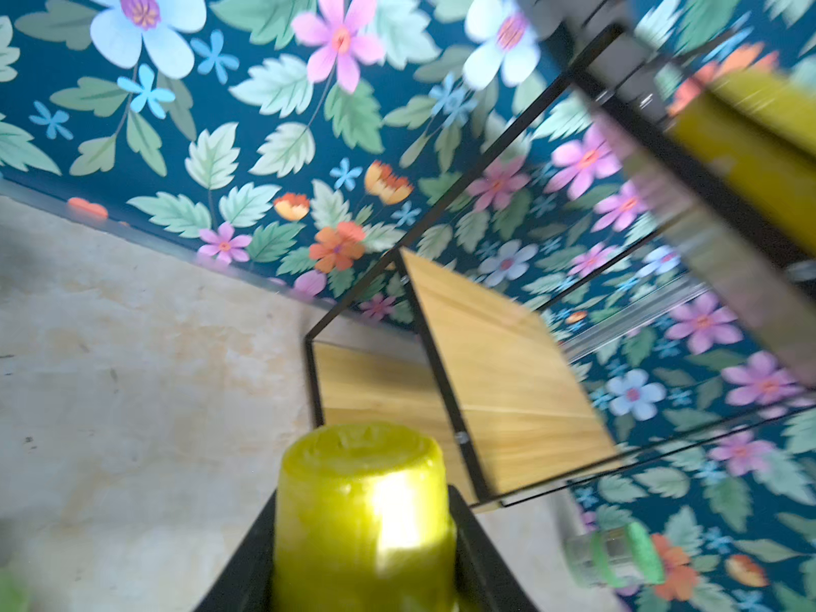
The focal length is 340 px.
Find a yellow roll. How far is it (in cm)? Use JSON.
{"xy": [363, 508], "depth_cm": 6.5}
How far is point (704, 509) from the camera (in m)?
0.572
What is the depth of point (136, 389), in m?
0.279
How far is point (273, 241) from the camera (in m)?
0.424
